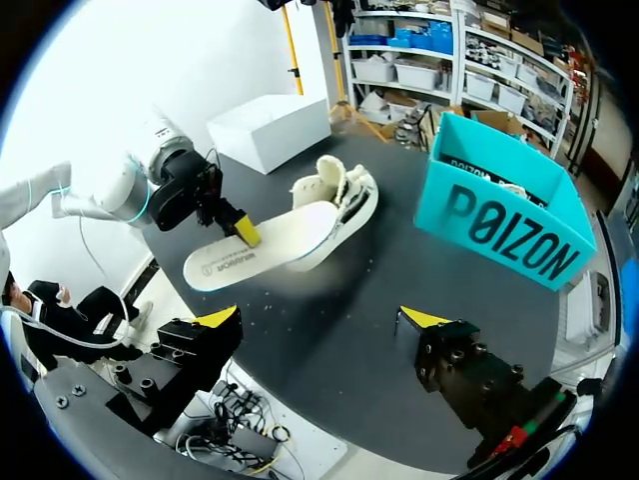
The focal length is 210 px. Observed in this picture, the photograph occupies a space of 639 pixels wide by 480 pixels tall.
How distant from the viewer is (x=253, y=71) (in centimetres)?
133.4

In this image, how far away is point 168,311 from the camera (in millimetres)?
1153

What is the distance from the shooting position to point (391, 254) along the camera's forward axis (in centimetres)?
36.0

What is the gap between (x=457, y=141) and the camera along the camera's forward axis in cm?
42.9

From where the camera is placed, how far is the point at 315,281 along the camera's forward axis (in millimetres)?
350

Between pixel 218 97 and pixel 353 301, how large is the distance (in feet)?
5.803

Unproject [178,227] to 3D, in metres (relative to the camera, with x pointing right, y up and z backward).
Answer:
(-0.404, 0.029, -0.502)

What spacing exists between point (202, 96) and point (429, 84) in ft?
6.599

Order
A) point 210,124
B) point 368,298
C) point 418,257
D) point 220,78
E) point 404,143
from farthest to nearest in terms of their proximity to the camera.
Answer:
point 404,143
point 220,78
point 210,124
point 418,257
point 368,298

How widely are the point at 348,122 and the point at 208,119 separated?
1.615 meters

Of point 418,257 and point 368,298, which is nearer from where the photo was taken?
point 368,298

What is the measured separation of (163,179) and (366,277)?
0.367 metres

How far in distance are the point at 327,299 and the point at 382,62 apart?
89.63 inches

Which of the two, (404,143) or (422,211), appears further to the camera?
(404,143)

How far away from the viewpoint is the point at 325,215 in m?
0.318

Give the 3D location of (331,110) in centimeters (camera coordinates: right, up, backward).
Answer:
(12.3, 138.7, -200.7)

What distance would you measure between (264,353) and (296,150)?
552 mm

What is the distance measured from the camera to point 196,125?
1266mm

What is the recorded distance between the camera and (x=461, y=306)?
0.277m

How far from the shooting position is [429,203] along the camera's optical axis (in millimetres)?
330

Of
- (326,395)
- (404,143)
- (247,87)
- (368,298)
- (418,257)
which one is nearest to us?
(326,395)

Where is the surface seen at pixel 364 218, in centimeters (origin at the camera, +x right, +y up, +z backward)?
(8.6, 3.7, -40.3)

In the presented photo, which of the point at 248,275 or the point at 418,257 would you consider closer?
the point at 248,275
